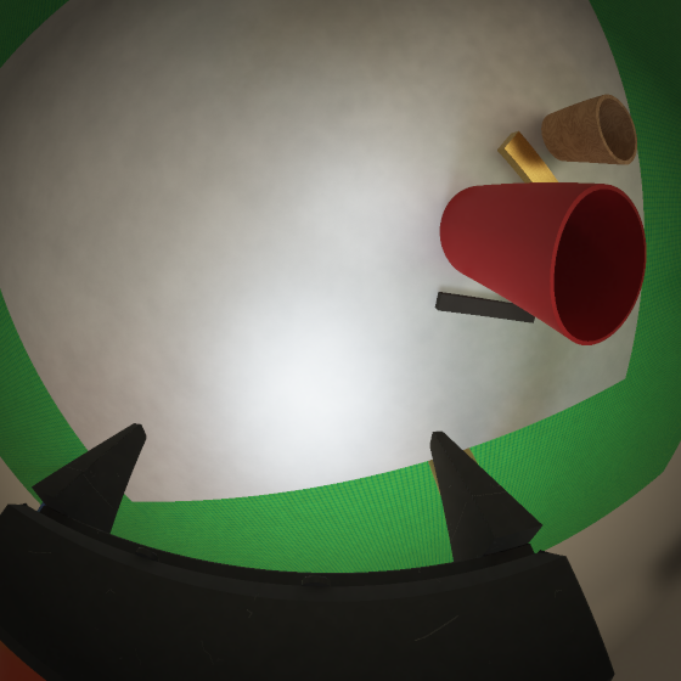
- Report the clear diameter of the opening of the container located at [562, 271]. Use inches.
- 3.7 inches.
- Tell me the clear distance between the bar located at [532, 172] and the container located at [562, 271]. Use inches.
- 1.2 inches.
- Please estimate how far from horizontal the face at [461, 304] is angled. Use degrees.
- 1 degree.
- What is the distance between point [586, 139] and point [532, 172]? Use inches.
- 2.9 inches.
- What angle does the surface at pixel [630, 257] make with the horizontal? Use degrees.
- 90 degrees.
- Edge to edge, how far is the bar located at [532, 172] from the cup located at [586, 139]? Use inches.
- 1.0 inches.
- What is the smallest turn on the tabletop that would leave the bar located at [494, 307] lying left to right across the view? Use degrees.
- 6 degrees.
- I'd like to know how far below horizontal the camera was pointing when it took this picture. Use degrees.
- 65 degrees.
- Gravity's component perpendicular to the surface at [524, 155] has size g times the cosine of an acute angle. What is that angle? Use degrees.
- 0 degrees.
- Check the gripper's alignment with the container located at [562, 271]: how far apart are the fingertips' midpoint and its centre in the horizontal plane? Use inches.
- 7.5 inches.
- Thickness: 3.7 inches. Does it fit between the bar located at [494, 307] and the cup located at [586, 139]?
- Yes.
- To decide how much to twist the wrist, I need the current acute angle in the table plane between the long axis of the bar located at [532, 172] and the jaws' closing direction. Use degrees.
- 38 degrees.
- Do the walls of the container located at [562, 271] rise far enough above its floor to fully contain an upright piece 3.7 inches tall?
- Yes.
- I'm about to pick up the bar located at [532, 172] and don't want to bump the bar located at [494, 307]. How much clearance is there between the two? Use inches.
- 4.7 inches.
